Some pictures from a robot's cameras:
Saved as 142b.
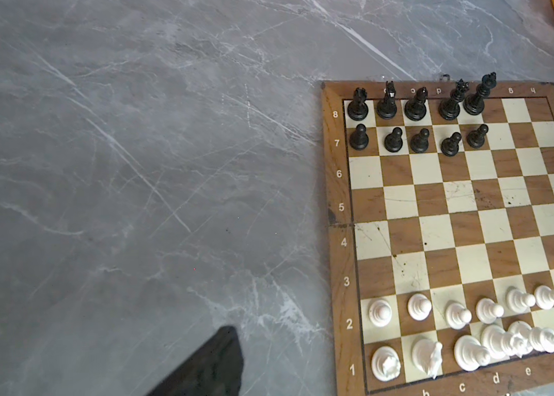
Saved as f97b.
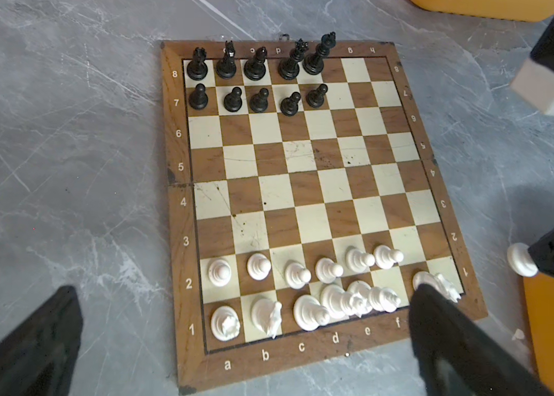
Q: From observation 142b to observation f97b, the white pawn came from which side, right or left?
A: right
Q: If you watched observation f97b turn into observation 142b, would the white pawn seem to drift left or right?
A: right
